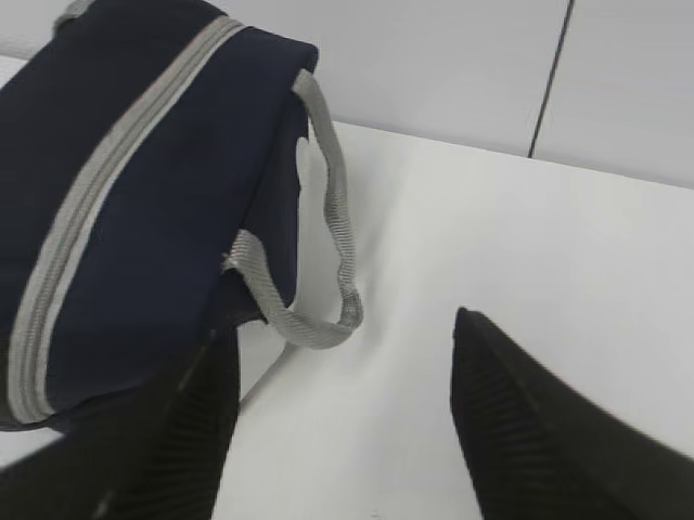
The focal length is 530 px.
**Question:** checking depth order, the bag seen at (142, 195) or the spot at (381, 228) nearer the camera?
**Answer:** bag seen at (142, 195)

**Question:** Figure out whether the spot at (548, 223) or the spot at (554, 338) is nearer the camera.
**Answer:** spot at (554, 338)

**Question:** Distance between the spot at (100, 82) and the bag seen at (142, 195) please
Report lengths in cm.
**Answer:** 6.8

